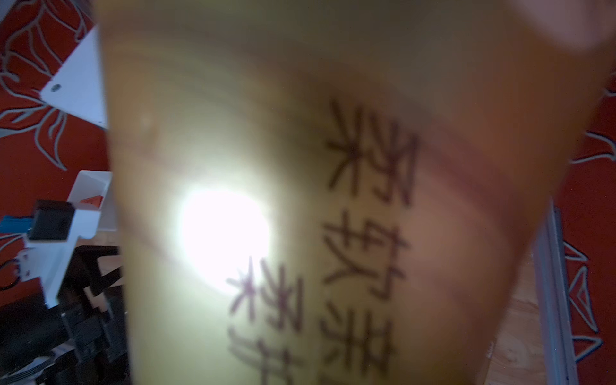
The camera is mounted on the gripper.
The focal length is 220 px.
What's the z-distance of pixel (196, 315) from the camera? 7.2cm
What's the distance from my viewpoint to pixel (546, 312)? 42.7cm
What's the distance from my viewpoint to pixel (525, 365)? 39.2cm
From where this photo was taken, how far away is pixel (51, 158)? 56.4cm
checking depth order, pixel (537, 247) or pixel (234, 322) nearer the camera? pixel (234, 322)
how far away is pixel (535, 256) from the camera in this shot 46.0cm
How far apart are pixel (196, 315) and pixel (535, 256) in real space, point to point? 67.0cm
